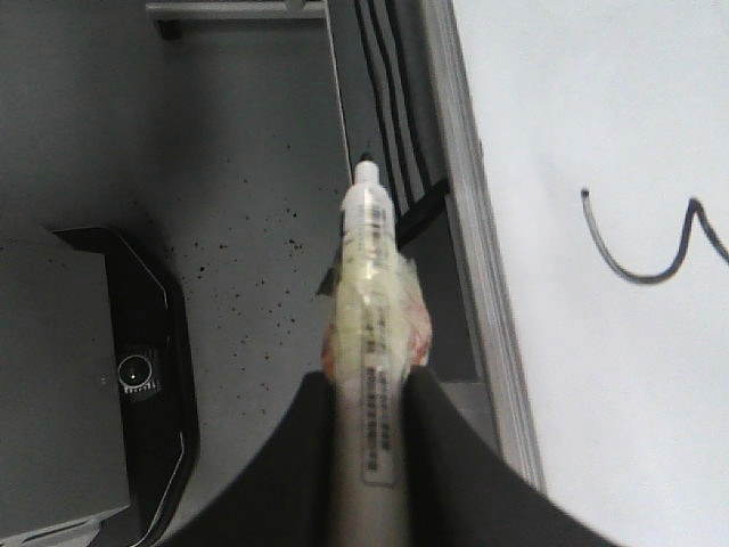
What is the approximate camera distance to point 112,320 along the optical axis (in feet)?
2.899

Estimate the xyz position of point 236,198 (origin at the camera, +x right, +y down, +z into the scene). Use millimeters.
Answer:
(-260, -123, 1092)

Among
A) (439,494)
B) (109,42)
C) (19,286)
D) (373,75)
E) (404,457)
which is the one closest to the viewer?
(439,494)

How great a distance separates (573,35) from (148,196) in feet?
3.189

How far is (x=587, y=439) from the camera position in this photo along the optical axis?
251 mm

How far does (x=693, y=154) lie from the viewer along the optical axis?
8.93 inches

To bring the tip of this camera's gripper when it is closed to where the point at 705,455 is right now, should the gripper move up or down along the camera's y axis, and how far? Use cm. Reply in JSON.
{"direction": "down", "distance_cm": 4.4}

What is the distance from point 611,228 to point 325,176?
0.899m

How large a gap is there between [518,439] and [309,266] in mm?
828

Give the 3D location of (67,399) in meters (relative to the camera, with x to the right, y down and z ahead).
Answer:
(-0.356, 0.163, 0.666)

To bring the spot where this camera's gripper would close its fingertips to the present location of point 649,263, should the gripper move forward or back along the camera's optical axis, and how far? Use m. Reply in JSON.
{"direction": "forward", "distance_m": 0.119}

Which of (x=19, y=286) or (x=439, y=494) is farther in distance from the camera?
(x=19, y=286)

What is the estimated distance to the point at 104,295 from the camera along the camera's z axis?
86.5 centimetres

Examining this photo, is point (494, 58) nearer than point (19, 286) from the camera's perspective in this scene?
Yes

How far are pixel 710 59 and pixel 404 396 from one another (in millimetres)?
205

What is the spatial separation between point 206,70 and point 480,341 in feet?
3.431

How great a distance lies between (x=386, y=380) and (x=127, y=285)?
92.3cm

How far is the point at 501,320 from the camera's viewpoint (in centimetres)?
27.7

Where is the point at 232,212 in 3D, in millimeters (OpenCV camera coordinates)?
(-265, -95, 1085)

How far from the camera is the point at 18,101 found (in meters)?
1.079

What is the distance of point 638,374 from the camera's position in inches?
9.36

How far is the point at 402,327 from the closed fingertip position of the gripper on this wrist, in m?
0.019

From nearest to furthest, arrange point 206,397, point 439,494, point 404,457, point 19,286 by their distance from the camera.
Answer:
1. point 439,494
2. point 404,457
3. point 19,286
4. point 206,397

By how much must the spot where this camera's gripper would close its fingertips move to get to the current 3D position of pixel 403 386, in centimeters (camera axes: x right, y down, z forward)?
(0.6, -0.8, -1.1)

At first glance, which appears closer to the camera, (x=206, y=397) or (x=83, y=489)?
(x=83, y=489)

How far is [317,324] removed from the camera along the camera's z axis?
1.052 metres

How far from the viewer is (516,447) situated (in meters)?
0.267
